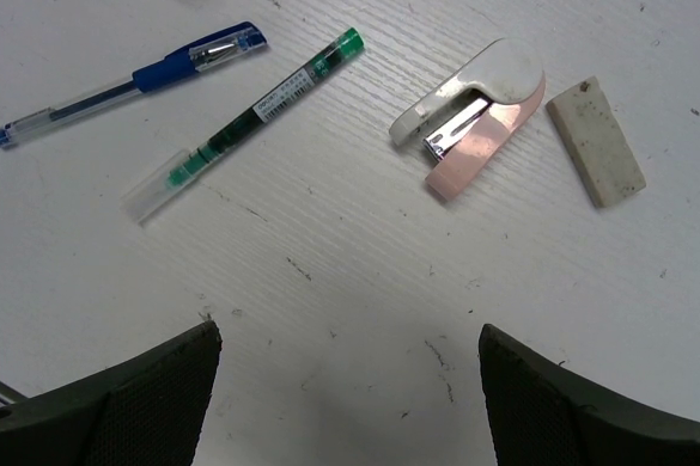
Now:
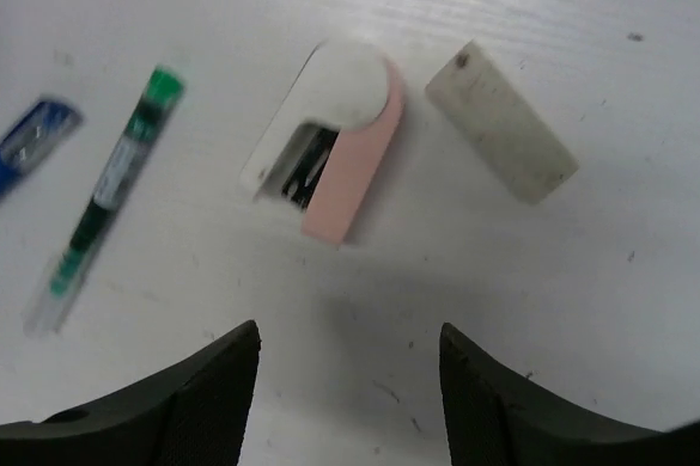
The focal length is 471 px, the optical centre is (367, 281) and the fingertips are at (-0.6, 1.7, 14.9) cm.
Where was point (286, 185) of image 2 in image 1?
[430, 138]
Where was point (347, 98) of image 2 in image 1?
[510, 78]
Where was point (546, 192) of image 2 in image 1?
[618, 199]
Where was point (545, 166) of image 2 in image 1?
[622, 178]
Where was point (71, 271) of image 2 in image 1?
[196, 167]
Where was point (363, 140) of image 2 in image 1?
[507, 114]
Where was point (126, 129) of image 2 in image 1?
[306, 64]
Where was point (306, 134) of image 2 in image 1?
[466, 98]
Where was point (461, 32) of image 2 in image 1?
[582, 72]
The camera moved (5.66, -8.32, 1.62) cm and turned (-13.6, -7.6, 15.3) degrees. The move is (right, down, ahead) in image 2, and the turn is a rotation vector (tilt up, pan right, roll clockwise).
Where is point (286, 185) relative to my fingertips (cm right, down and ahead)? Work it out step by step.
Match in image 1: (430, 138)
Lens distortion: small
Without the rotation = (430, 138) rotated by (13.6, 7.6, -15.3) degrees = (443, -23)
Parallax in y = -23 − 185 = -208 px
Pixels from centre = -23 − 281 = -304 px
Depth = (focal length × move down − pixels from centre × move ahead) ÷ parallax = (471 × (-8.32) − (-304) × 1.62) ÷ (-208) = (-3918.72 − (-492.48)) ÷ (-208) = -3426.24 ÷ (-208) = 16.5 cm
Right of the camera = (x − centre x) × depth ÷ focal length = (286 − 367) × 16.5 ÷ 471 = -2.8 cm
Down from the camera = (y − centre y) × depth ÷ focal length = (185 − 281) × 16.5 ÷ 471 = -3.4 cm
From the fingertips = (right, down, depth) − fingertips = (-2.8, -3.4, 16.5) − (-0.6, 1.7, 14.9) = (-2.2, -5.1, 1.6) cm
Between the fingers? no
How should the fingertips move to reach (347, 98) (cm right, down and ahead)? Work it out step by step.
Match in image 1: (510, 78)
Lens distortion: small
Without the rotation = (510, 78) rotated by (13.6, 7.6, -15.3) degrees = (521, -136)
Parallax in y = -136 − 98 = -234 px
Pixels from centre = -136 − 281 = -417 px
Depth = (focal length × move down − pixels from centre × move ahead) ÷ parallax = (471 × (-8.32) − (-417) × 1.62) ÷ (-234) = (-3918.72 − (-675.54)) ÷ (-234) = -3243.18 ÷ (-234) = 13.9 cm
Right of the camera = (x − centre x) × depth ÷ focal length = (347 − 367) × 13.9 ÷ 471 = -0.6 cm
Down from the camera = (y − centre y) × depth ÷ focal length = (98 − 281) × 13.9 ÷ 471 = -5.4 cm
From the fingertips = (right, down, depth) − fingertips = (-0.6, -5.4, 13.9) − (-0.6, 1.7, 14.9) = (0.0, -7.1, -1.0) cm
Between the fingers? no
